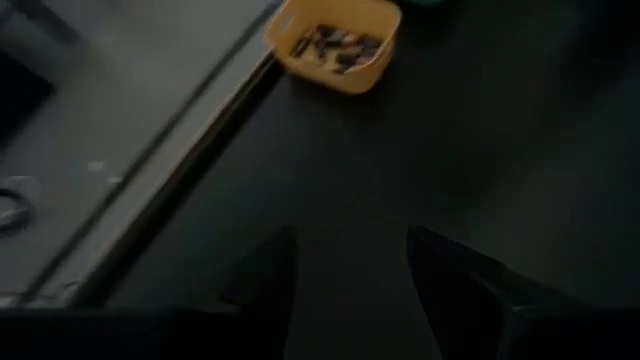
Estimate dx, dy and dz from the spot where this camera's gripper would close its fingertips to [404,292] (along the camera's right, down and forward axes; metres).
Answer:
(0.070, 0.087, 0.204)

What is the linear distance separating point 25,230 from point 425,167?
6.495 ft

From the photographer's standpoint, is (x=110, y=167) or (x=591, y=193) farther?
(x=110, y=167)

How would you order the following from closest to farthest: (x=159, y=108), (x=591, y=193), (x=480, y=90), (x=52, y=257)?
(x=591, y=193) < (x=480, y=90) < (x=52, y=257) < (x=159, y=108)

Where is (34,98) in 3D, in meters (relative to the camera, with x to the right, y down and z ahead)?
(-1.725, -0.507, 1.921)

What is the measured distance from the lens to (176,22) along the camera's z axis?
1.953 metres

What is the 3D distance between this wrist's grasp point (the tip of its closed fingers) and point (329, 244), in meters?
0.243

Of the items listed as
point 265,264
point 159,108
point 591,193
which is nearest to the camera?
point 265,264

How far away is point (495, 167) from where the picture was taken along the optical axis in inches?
13.49

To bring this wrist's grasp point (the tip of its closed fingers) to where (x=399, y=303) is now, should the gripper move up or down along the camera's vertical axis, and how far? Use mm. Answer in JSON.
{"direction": "down", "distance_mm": 97}

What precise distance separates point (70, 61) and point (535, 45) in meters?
2.545

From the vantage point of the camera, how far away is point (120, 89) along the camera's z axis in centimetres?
182.5

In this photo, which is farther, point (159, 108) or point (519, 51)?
point (159, 108)

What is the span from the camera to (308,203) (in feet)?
1.221

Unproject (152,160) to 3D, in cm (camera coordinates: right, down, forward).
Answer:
(-82.2, -11.0, 156.0)

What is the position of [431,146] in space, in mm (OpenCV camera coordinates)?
(124, -42, 367)

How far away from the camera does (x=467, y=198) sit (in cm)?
33.6

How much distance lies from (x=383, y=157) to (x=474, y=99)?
129mm

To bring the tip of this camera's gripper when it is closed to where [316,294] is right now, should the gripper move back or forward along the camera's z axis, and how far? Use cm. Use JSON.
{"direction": "forward", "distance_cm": 22.1}

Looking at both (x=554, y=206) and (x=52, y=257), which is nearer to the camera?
(x=554, y=206)

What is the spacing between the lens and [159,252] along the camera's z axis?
0.389 metres

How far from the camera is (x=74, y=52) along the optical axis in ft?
6.740

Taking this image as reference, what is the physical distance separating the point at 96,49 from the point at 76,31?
299 mm

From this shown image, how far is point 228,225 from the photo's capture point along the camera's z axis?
383 millimetres

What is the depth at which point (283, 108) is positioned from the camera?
0.435 m

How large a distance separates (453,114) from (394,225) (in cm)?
15.1

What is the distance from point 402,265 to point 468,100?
210mm
